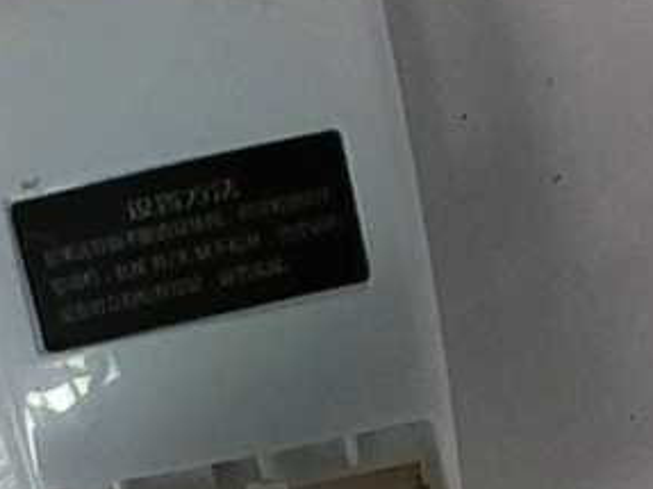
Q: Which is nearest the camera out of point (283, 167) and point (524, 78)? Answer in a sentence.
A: Point (283, 167) sits closer.
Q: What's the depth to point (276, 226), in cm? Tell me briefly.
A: Approximately 8.4 cm.
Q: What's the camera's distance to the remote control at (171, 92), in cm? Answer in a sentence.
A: I'd estimate 8.1 cm.
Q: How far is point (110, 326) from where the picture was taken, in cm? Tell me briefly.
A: 8.3 cm.
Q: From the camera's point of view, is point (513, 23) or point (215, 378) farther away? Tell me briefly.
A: Probably point (513, 23).
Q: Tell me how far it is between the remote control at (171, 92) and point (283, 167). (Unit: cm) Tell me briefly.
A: Just about 1.4 cm.
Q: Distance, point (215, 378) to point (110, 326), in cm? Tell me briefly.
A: Approximately 1.3 cm.
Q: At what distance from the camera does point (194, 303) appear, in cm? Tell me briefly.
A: Around 8.4 cm.
